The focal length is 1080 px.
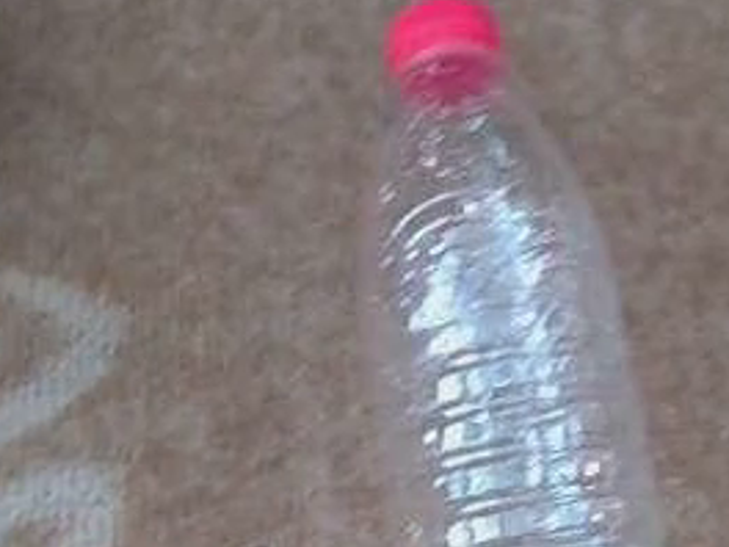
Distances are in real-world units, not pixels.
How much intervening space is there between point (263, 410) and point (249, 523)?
29 mm

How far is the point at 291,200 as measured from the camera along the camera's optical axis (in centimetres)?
30.7

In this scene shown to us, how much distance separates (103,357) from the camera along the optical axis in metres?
0.278

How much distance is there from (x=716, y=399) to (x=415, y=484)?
0.323ft

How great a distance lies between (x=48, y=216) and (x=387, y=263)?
9.0 centimetres

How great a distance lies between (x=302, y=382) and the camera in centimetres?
28.4

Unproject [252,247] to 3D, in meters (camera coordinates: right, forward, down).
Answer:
(-0.030, 0.299, -0.007)

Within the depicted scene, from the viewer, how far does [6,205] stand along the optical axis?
293mm

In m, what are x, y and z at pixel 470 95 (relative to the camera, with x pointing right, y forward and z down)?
(0.028, 0.286, -0.047)

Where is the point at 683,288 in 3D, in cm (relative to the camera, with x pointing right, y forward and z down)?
(9.6, 31.6, 0.5)

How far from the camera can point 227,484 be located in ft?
0.883

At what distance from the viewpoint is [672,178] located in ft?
1.091

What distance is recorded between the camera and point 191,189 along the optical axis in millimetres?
303

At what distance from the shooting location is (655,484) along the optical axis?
28.7cm

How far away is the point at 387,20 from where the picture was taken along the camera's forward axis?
0.339 metres
